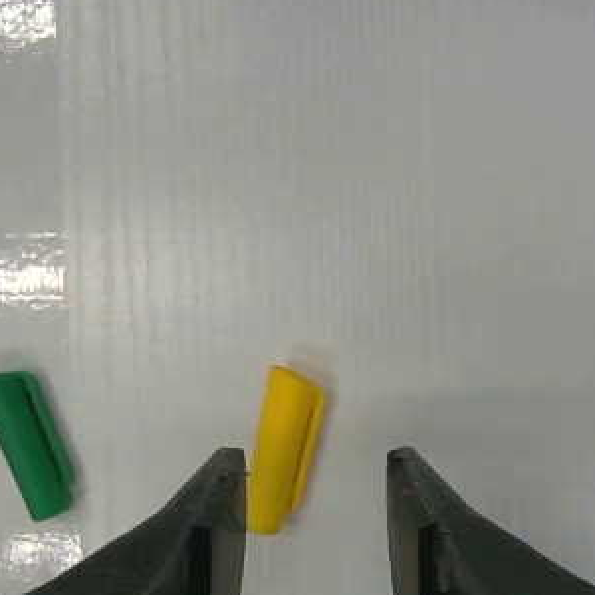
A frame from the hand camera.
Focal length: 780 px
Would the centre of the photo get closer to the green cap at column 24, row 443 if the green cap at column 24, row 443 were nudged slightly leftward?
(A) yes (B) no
(B) no
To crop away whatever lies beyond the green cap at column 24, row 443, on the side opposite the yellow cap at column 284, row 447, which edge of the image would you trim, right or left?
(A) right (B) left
(B) left
